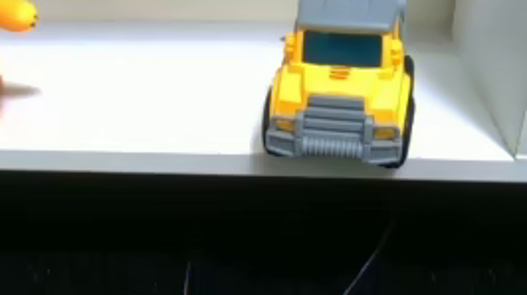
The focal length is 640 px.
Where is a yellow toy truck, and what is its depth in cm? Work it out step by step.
Location: (341, 94)
Edge pixels: (284, 56), (412, 70)
Size in pixels = √((412 - 284)² + (70 - 56)²) = 129 px
True size ≈ 5.4 cm
Depth = focal length · true size / size in pixels = 640 · 5.4 / 129 = 26.8 cm
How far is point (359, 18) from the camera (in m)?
0.252
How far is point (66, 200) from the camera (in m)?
0.441
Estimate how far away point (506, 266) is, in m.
0.378
